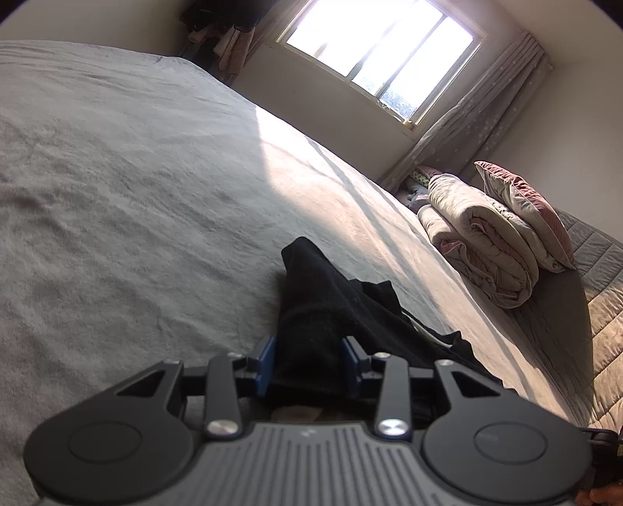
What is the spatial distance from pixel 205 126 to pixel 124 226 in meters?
0.357

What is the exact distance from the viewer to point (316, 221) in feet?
1.298

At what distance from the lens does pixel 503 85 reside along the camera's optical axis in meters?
1.642

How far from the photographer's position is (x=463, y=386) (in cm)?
8.0

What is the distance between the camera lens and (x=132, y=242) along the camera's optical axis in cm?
15.8

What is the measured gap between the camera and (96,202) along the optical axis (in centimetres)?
15.6

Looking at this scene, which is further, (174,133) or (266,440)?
(174,133)

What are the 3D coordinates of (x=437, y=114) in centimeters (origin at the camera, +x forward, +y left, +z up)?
(200.3, -109.2, 133.9)

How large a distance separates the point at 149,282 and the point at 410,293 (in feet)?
1.173

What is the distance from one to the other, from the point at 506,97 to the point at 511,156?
22.70 inches

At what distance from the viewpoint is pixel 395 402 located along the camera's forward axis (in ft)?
0.233

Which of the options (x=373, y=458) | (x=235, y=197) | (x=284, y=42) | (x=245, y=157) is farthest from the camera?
(x=284, y=42)

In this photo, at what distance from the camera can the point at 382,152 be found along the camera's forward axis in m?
2.227

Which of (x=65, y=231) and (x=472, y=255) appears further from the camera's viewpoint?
(x=472, y=255)

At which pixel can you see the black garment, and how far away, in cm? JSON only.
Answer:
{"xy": [331, 311], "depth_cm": 17.7}

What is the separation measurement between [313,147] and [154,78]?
0.645 m

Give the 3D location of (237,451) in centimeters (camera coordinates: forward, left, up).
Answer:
(5.3, 1.5, -3.8)

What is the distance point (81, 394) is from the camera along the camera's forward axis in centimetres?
8.0
